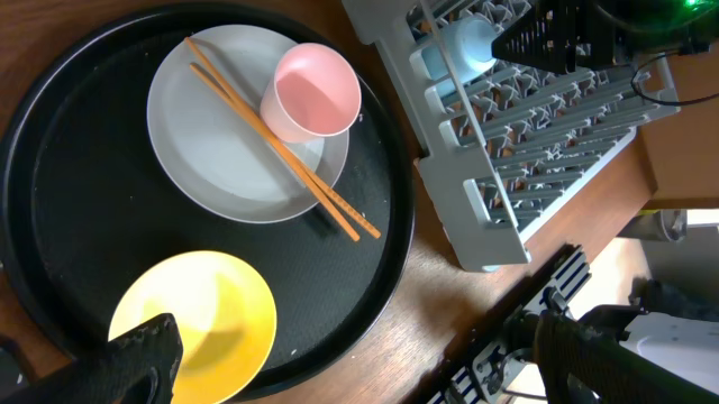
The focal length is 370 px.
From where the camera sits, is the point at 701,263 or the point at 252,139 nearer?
the point at 252,139

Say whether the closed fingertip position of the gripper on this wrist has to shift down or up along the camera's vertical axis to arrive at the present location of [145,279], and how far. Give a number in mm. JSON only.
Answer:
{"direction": "down", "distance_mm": 23}

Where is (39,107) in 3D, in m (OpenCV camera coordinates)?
(-0.238, -0.071, 0.268)

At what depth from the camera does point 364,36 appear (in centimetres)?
41.8

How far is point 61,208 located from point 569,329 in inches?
13.55

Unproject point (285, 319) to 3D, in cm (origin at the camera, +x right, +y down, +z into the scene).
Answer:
(-7.4, 11.6, 36.2)

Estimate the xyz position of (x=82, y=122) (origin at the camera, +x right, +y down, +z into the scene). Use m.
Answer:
(-0.224, -0.064, 0.291)

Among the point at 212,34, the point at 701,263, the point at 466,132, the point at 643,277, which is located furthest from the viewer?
the point at 643,277

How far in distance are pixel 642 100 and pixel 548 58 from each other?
455 millimetres

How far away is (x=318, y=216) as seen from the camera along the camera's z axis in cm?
38.6

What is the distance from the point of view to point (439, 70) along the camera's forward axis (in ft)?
1.23

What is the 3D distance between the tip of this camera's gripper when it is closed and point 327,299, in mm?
299

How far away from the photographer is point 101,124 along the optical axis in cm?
29.7

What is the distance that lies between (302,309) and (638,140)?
777 mm

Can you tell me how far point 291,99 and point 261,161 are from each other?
0.07m

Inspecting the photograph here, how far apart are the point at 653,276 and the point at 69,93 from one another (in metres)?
2.84

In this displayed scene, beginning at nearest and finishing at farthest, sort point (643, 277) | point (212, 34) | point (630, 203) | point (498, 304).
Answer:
point (212, 34)
point (498, 304)
point (630, 203)
point (643, 277)

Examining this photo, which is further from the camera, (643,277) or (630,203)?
(643,277)

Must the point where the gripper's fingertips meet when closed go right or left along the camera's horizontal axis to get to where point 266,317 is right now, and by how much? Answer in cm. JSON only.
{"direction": "left", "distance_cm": 7.9}

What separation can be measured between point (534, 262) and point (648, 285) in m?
2.19

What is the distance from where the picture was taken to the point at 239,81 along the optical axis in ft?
1.15

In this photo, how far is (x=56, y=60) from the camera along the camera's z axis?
0.884 ft

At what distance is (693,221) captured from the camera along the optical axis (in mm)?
2009

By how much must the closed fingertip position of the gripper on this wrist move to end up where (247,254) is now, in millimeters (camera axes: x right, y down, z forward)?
(-107, 16, 253)

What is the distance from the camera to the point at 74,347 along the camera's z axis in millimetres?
267

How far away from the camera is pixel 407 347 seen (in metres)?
0.43

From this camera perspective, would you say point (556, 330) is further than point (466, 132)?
No
